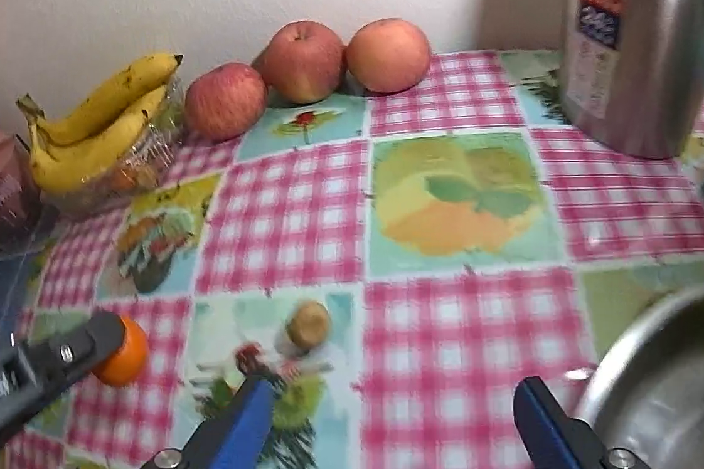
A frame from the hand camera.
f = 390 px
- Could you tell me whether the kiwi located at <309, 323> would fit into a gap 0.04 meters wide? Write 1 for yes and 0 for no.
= 1
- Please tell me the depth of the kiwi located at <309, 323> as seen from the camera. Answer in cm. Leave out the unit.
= 20
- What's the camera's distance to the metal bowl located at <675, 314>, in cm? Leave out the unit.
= 16
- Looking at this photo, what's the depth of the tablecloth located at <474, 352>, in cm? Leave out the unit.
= 20
